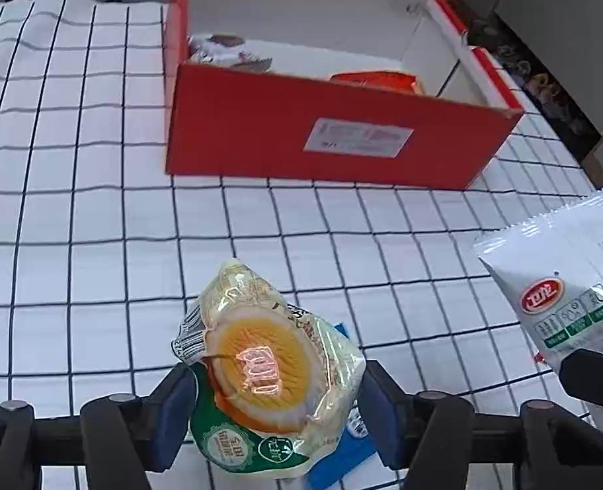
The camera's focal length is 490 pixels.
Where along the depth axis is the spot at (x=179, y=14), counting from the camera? The depth is 32.1 centimetres.
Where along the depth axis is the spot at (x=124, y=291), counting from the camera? The depth is 30.5 centimetres.
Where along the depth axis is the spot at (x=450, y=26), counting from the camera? The depth is 45.7 centimetres.
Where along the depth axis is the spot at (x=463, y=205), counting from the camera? The depth is 44.6 centimetres.
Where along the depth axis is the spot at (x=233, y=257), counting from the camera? The depth is 34.4 centimetres.
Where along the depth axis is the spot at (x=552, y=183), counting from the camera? The depth is 52.1 centimetres.
